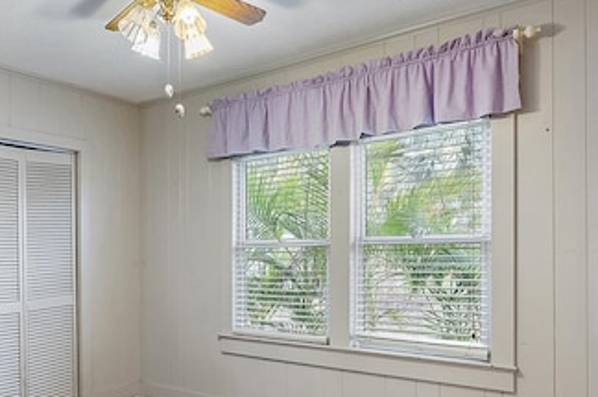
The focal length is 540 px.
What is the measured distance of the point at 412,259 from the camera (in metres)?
3.22

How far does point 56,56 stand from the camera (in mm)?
3315

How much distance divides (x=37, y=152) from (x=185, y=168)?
109 cm

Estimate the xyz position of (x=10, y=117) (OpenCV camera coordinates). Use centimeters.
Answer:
(-196, -55, 346)

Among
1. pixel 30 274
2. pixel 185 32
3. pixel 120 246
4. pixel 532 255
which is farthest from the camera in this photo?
pixel 120 246

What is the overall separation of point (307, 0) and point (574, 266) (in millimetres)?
1826

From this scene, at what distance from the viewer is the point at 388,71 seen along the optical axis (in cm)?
327

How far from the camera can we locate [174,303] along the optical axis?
4.14 meters

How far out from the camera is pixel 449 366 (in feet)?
9.85

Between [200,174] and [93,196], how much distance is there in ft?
2.82

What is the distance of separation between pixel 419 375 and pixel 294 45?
6.79 feet

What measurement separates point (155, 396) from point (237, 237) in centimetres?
153

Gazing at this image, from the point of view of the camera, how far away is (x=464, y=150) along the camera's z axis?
10.2ft

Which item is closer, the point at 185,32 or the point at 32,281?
the point at 185,32

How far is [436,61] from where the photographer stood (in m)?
3.14

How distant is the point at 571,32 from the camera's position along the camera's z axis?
2.89 m

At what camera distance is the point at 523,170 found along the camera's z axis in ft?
9.64

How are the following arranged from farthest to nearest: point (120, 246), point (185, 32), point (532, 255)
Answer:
point (120, 246)
point (532, 255)
point (185, 32)

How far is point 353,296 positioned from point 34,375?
7.50 feet

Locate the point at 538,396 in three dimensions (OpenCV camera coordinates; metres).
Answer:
(1.16, 0.99, 2.80)

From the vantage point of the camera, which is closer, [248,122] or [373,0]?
[373,0]

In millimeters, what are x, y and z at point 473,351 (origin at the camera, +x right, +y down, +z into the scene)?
(904, 825, 2988)

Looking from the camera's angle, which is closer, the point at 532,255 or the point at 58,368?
the point at 532,255
